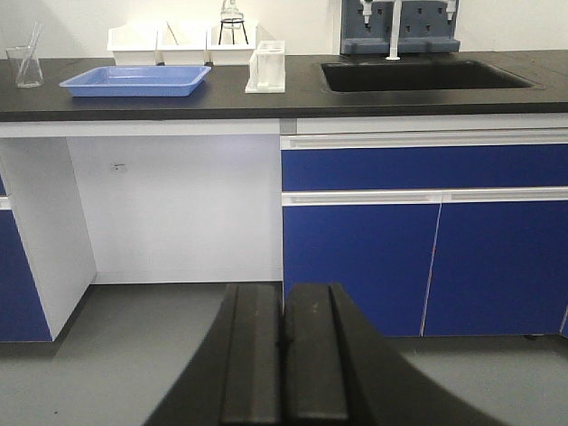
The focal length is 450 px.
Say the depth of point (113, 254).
62.8 inches.

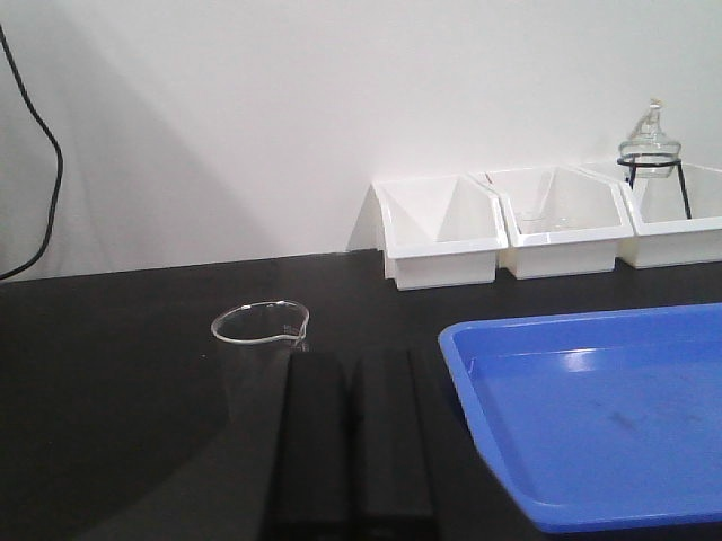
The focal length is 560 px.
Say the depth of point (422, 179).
35.3 inches.

